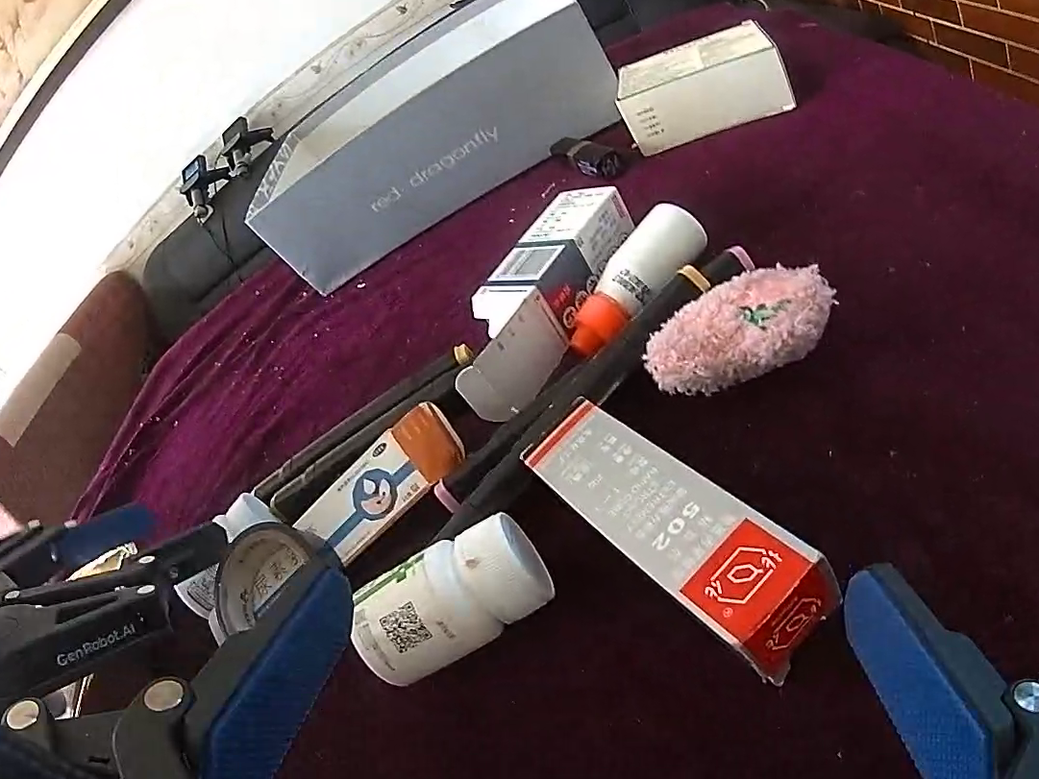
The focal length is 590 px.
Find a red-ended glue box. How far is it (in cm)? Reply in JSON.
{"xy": [744, 575], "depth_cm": 11.9}
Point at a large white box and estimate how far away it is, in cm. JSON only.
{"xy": [471, 103], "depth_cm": 35.0}
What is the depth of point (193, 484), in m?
0.353
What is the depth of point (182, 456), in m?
0.402
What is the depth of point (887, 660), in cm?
8.6
